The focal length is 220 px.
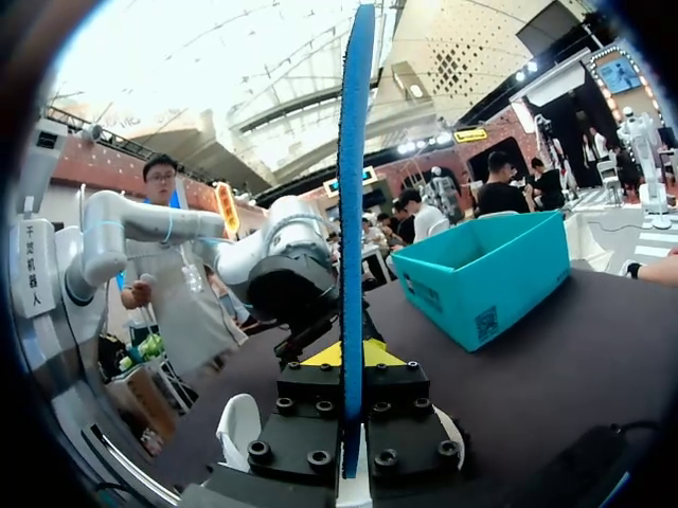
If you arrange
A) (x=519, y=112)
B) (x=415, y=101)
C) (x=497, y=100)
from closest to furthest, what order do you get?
(x=519, y=112) < (x=497, y=100) < (x=415, y=101)

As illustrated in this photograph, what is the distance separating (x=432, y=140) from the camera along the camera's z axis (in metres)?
5.962

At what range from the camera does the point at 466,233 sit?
0.645 metres

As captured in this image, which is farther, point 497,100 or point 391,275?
point 497,100

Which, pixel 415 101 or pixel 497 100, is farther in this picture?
pixel 415 101

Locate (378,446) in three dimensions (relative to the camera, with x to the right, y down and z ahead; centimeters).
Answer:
(0.7, 5.3, 4.7)

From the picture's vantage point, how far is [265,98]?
4.418 metres

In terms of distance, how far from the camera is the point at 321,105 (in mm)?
5555

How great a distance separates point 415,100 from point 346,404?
7.508m

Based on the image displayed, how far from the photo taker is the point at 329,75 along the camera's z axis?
4619mm

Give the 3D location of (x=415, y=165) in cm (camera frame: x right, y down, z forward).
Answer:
(193.4, -298.6, 640.9)

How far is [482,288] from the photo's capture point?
0.280 metres

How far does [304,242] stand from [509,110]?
7.225 m

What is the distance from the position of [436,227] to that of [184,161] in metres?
5.847

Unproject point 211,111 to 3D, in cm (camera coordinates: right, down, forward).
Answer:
(-351.1, -365.3, 371.3)

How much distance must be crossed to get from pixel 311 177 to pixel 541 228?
24.445ft

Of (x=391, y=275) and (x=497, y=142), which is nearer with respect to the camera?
(x=391, y=275)

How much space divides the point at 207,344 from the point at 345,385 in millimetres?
960

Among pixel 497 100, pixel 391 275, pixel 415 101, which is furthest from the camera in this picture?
pixel 415 101

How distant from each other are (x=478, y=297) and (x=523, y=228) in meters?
0.291

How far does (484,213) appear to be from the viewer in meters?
1.473

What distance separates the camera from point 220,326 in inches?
32.25

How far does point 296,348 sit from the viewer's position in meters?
0.244
